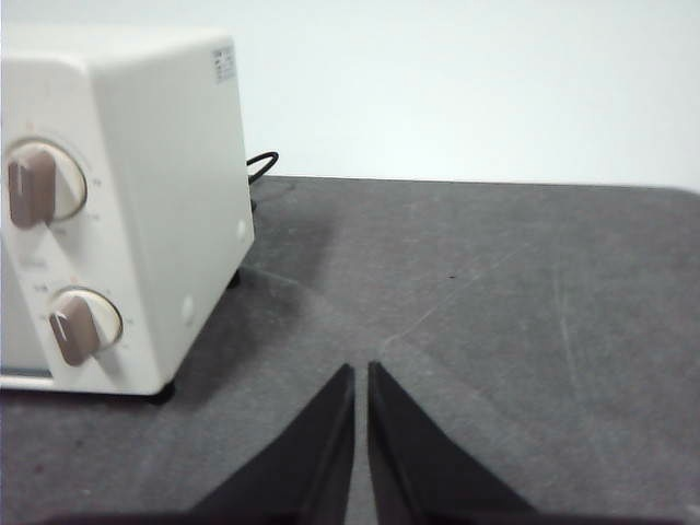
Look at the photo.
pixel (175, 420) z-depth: 30 centimetres
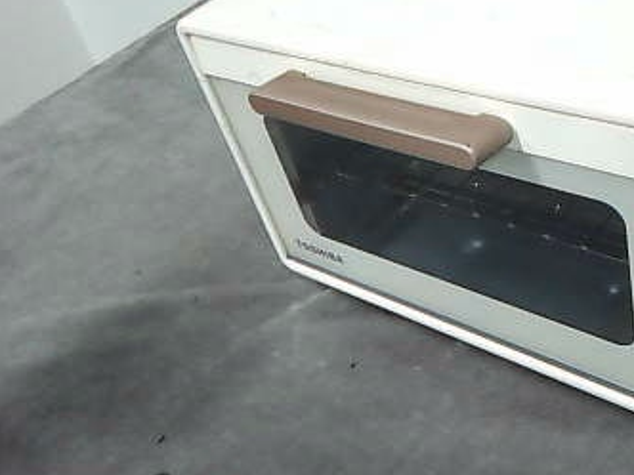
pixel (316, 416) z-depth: 50 centimetres
